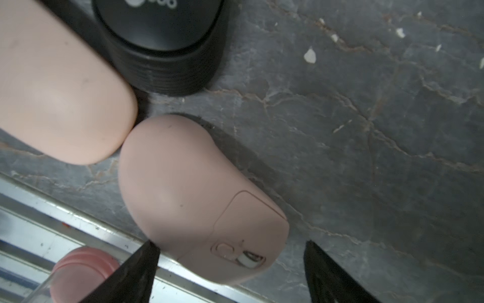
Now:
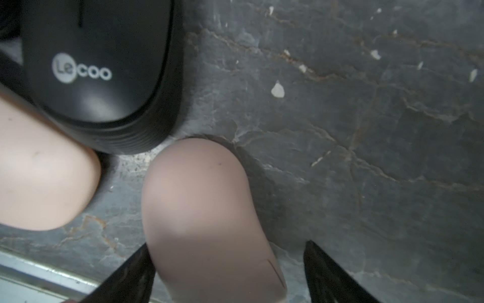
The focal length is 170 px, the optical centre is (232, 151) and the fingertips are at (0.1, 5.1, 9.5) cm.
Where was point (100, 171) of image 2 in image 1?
[136, 113]
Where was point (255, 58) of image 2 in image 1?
[293, 23]
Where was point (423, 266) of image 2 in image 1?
[424, 240]
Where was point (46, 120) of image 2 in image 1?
[97, 50]
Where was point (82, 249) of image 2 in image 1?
[106, 194]
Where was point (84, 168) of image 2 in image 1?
[125, 104]
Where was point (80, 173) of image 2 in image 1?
[120, 108]
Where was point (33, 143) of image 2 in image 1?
[84, 71]
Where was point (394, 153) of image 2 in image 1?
[408, 128]
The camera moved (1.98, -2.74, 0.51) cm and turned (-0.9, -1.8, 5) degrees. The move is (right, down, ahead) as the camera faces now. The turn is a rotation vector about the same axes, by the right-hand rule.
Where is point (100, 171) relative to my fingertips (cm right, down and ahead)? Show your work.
In image 1: (136, 113)
Lens distortion: small
Corrected for the turn = (136, 113) rotated by (0.9, 1.8, -5) degrees = (140, 119)
Parallax in y = 119 - 171 = -52 px
Pixels from centre = 119 - 151 = -32 px
Depth = (focal length · move down - pixels from centre · move ahead) / parallax = (170 · (-2.74) - (-32) · 0.51) / (-52) = (-465.8 - (-16.32)) / (-52) = -449.48 / (-52) = 8.6 cm
Right of the camera = (x - centre x) · depth / focal length = (100 - 232) · 8.6 / 170 = -6.7 cm
Down from the camera = (y - centre y) · depth / focal length = (171 - 151) · 8.6 / 170 = 1.0 cm
From the fingertips = (right, down, depth) - fingertips = (-6.7, 1.0, 8.6) - (0.1, 5.1, 9.5) = (-6.8, -4.1, -0.9) cm
Would closing now pinch that exact spot? no
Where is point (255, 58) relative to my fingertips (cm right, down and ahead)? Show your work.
In image 1: (293, 23)
Lens distortion: small
Corrected for the turn = (293, 23) rotated by (0.9, 1.8, -5) degrees = (288, 12)
Parallax in y = 12 - 58 = -46 px
Pixels from centre = 12 - 151 = -139 px
Depth = (focal length · move down - pixels from centre · move ahead) / parallax = (170 · (-2.74) - (-139) · 0.51) / (-46) = (-465.8 - (-70.89)) / (-46) = -394.91 / (-46) = 8.6 cm
Right of the camera ≈ 1.1 cm
Down from the camera ≈ -4.4 cm
From the fingertips = (right, down, depth) - fingertips = (1.1, -4.4, 8.6) - (0.1, 5.1, 9.5) = (1.0, -9.5, -0.9) cm
Would closing now pinch that exact spot? no
